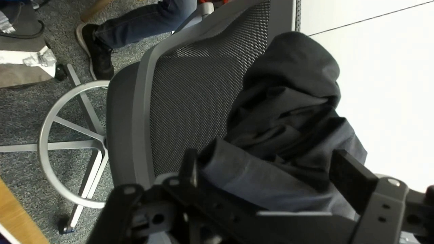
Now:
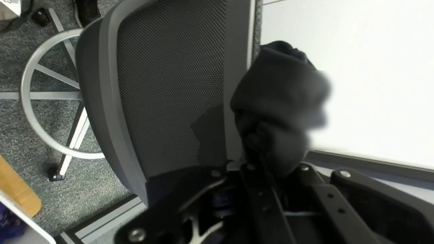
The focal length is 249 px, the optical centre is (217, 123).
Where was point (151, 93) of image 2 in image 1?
[178, 141]
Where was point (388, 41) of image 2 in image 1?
[387, 75]
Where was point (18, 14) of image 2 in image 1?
[52, 75]
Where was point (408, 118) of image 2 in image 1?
[420, 148]
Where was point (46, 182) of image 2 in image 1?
[56, 235]
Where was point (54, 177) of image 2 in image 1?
[64, 229]
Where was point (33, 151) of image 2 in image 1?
[44, 203]
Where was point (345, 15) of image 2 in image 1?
[343, 54]
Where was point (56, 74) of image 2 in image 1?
[72, 125]
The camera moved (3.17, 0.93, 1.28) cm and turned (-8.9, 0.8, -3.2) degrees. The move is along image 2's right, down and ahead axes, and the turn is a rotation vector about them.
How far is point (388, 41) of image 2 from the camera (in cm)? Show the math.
In image 1: (387, 75)
Lens distortion: small
Without the rotation = (387, 75) rotated by (8.9, -0.8, 3.2) degrees = (392, 44)
Shift in x = 392 − 388 = 4 px, too small to triangulate
Depth ≈ 105.0 cm
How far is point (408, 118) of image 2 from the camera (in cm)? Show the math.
In image 1: (420, 148)
Lens distortion: small
Without the rotation = (420, 148) rotated by (8.9, -0.8, 3.2) degrees = (412, 120)
Shift in x = 412 − 408 = 4 px, too small to triangulate
Depth ≈ 111.5 cm
